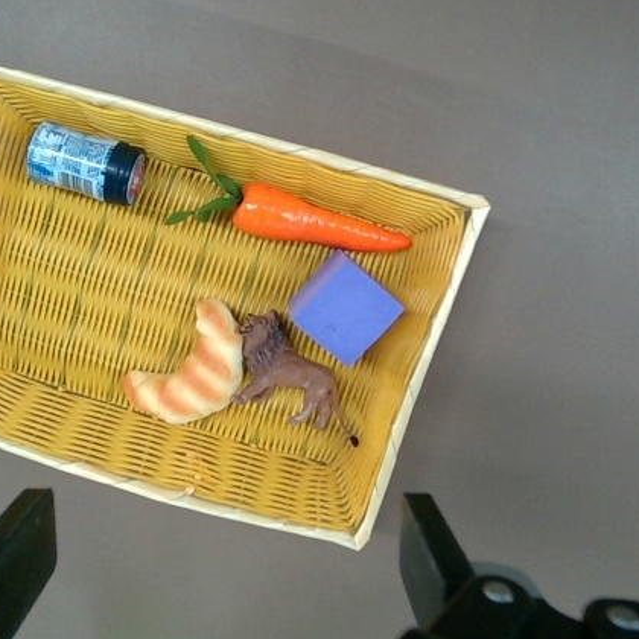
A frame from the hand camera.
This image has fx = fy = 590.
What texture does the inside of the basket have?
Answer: A woven wicker texture
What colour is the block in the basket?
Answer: Purple-blue
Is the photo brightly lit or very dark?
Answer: Fairly bright, with even light
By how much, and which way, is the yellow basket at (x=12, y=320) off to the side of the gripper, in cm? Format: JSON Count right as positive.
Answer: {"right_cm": -21.4}
